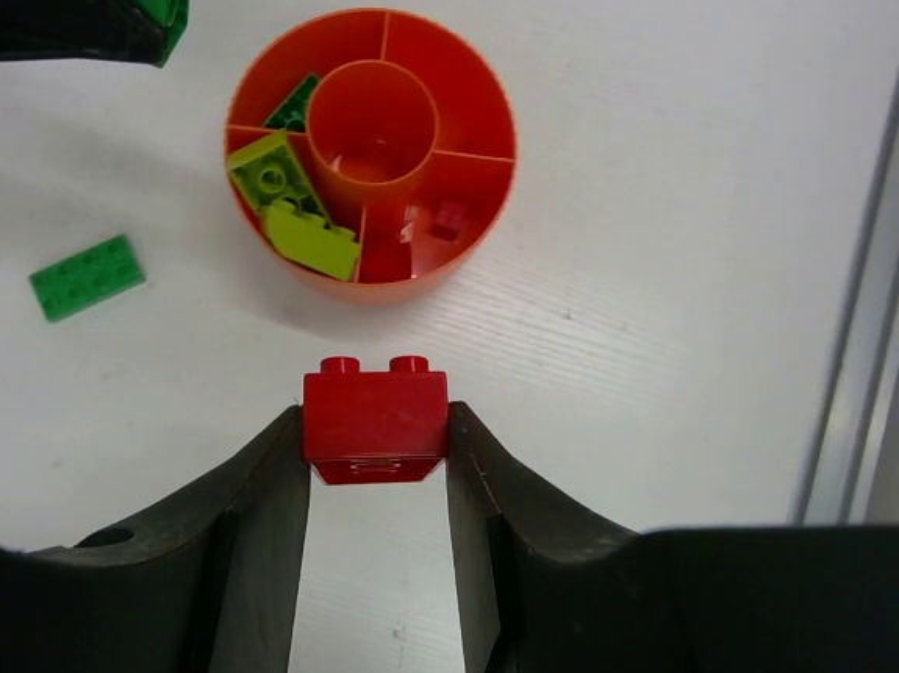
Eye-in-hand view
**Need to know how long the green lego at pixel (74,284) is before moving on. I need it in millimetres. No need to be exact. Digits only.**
65

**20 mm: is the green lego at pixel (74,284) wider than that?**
yes

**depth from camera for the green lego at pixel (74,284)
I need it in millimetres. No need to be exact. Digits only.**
380

